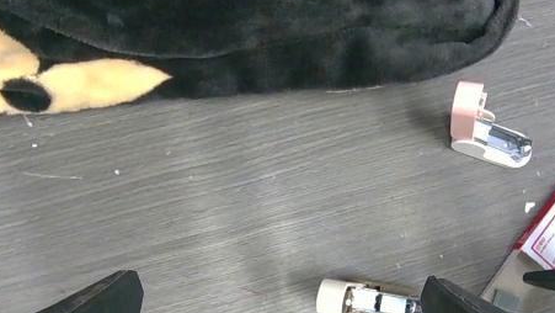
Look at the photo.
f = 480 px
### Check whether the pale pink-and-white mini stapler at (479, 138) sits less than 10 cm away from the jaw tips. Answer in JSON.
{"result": false}

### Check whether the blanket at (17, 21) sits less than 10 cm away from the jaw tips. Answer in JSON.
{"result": false}

